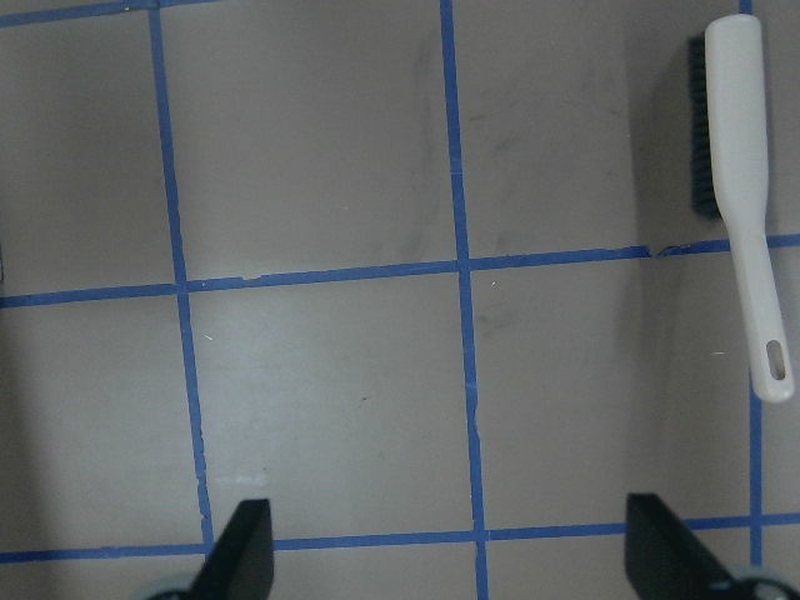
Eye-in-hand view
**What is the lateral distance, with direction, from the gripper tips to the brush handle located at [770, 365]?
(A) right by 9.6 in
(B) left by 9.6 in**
(A)

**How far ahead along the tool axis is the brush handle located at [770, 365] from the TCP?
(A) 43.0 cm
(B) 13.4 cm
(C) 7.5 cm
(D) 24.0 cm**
(D)

